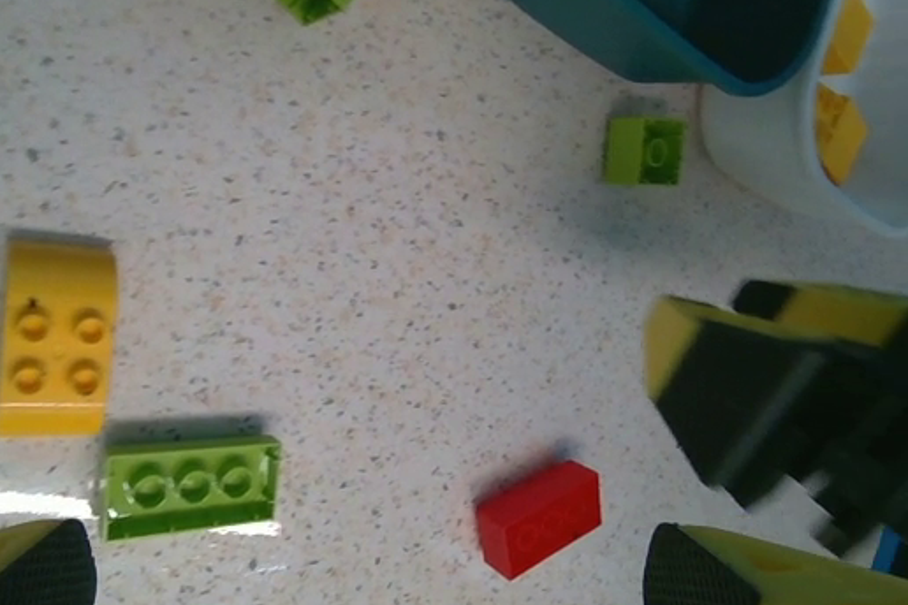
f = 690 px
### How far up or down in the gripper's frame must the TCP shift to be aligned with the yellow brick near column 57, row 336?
Down 2.8 cm

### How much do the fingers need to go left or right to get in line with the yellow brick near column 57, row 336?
Left 9.4 cm

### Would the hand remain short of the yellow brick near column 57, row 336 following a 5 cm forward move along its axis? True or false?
True

